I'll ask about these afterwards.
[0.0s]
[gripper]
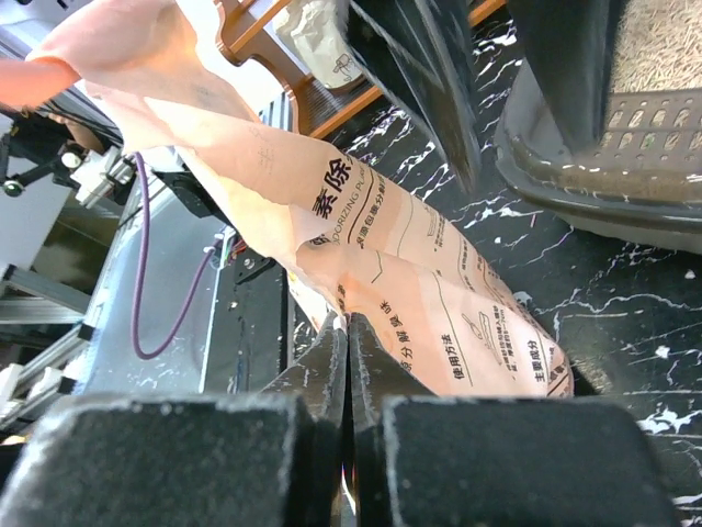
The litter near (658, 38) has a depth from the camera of 306 mm.
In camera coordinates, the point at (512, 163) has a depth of 266 mm.
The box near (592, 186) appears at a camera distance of 221 mm.
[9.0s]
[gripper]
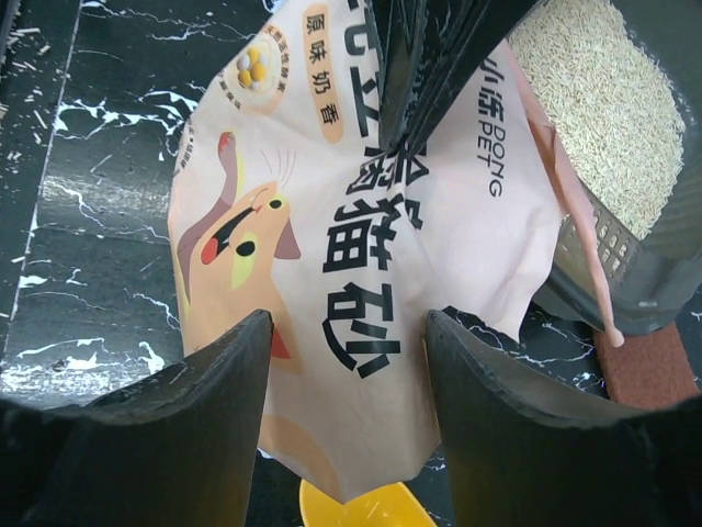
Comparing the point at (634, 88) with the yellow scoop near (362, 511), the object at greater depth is the point at (634, 88).
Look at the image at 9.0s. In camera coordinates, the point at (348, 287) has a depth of 134 mm.
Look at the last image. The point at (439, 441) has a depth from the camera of 133 mm.
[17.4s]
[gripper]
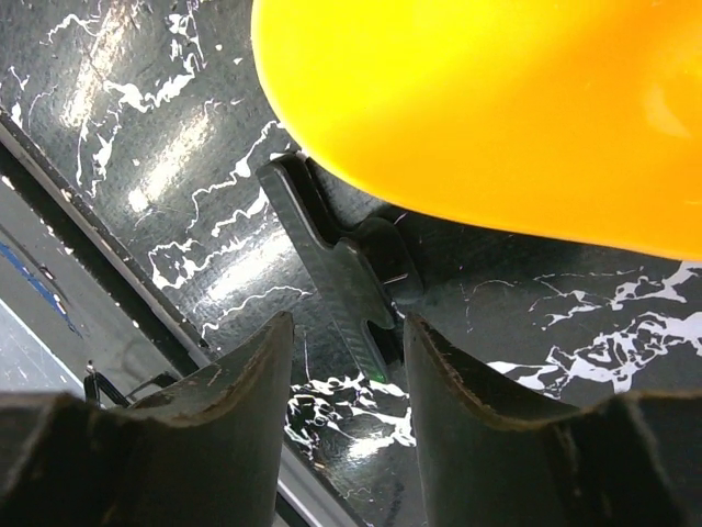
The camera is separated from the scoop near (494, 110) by 95 mm.
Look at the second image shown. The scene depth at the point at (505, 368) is 94 mm.
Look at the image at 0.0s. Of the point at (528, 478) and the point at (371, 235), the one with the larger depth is the point at (371, 235).
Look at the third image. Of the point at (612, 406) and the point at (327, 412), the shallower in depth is the point at (612, 406).
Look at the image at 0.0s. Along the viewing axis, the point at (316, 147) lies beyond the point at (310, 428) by 117 mm.
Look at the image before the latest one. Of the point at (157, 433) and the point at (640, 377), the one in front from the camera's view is the point at (157, 433).
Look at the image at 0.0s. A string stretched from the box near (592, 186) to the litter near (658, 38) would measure 177 mm.
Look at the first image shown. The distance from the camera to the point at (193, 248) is 699 mm.
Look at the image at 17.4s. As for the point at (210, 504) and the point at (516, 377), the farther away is the point at (516, 377).
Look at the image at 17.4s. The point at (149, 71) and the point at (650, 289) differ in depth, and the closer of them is the point at (650, 289).
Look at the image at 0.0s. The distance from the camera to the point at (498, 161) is 278 mm.
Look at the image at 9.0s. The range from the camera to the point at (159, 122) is 292 mm.
